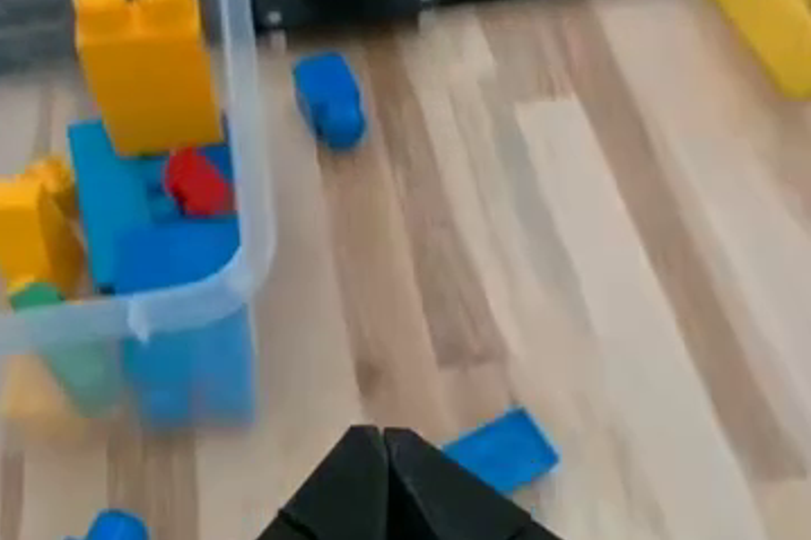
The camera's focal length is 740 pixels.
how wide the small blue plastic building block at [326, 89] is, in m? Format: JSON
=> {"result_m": 0.040}
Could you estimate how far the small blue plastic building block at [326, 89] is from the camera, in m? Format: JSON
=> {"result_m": 0.468}
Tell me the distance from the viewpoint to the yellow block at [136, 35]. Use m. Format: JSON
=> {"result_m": 0.367}
